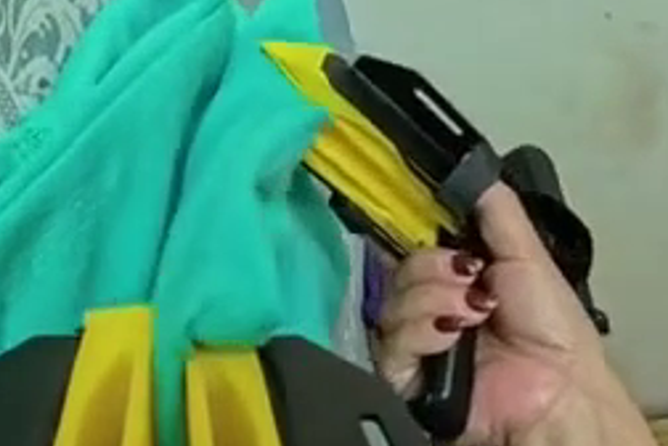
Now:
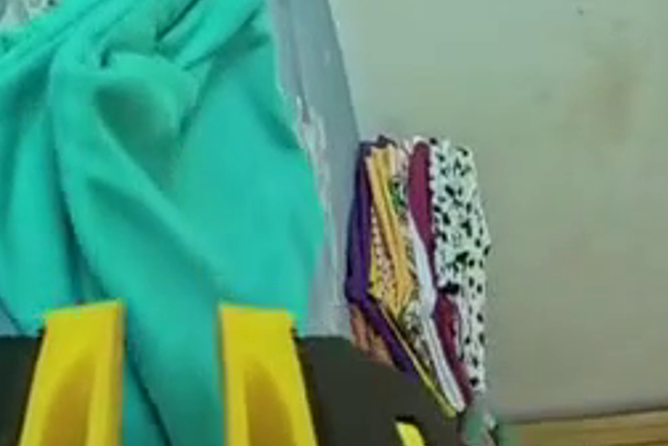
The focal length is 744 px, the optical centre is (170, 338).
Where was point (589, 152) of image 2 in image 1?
[611, 160]
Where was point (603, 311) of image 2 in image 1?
[619, 318]
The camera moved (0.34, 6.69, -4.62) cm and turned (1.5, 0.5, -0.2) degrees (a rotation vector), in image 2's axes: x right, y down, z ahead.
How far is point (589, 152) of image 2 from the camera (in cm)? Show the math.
Match in image 1: (611, 160)
Lens distortion: too large to triangulate
Depth ~ 141.8 cm
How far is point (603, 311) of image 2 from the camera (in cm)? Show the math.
Match in image 1: (619, 318)
Lens distortion: too large to triangulate
Depth ~ 181.8 cm
